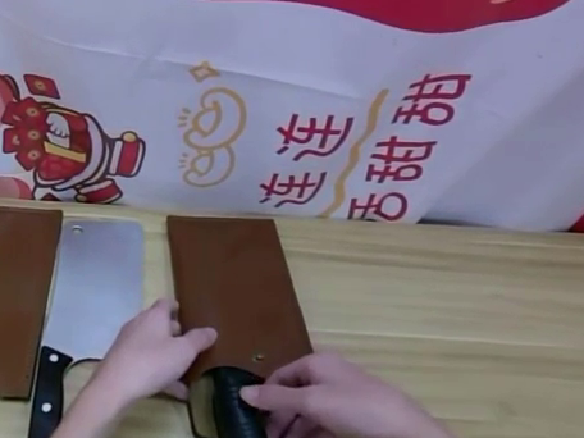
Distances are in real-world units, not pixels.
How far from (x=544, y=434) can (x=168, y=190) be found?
0.403m

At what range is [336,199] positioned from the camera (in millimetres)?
714

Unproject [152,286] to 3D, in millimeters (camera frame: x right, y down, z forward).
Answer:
(-136, 76, 608)

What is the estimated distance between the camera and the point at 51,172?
0.644 m

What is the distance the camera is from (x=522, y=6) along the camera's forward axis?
55.5 cm

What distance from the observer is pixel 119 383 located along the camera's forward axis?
0.423 m

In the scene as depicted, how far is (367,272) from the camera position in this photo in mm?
684

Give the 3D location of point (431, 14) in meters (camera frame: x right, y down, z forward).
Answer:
(0.113, -0.189, 0.540)

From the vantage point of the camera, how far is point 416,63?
1.889 feet

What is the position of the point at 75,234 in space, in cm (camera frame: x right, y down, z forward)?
(-22.5, 2.2, 62.8)

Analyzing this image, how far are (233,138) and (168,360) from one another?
10.08 inches

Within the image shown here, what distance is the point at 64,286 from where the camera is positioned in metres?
0.581

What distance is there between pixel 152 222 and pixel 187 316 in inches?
4.96

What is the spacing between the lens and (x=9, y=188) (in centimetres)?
63.5

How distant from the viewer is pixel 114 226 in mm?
647
